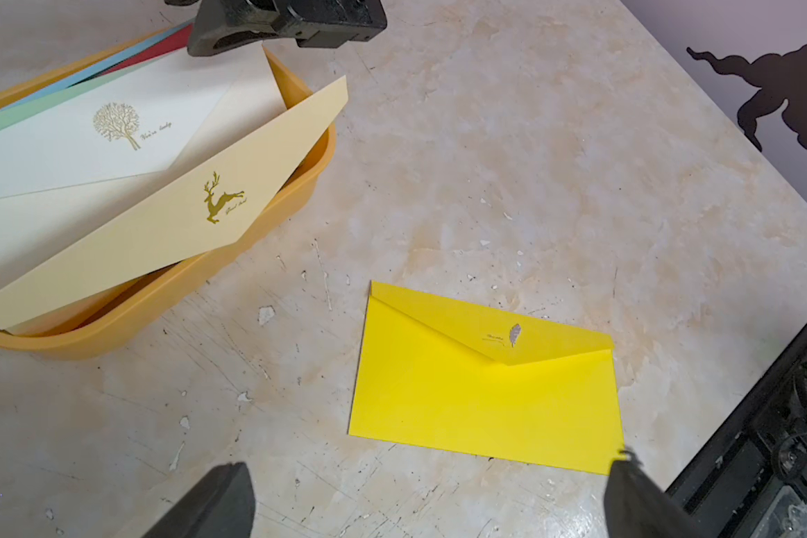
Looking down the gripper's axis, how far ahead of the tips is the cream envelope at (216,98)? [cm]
Roughly 25.5 centimeters
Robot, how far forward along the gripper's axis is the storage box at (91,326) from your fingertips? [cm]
Roughly 13.7 centimeters
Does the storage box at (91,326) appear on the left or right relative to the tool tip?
Left
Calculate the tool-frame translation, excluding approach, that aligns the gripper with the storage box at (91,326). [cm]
17.4 centimeters left, then 6.8 centimeters down
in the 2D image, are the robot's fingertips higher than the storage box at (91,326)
No
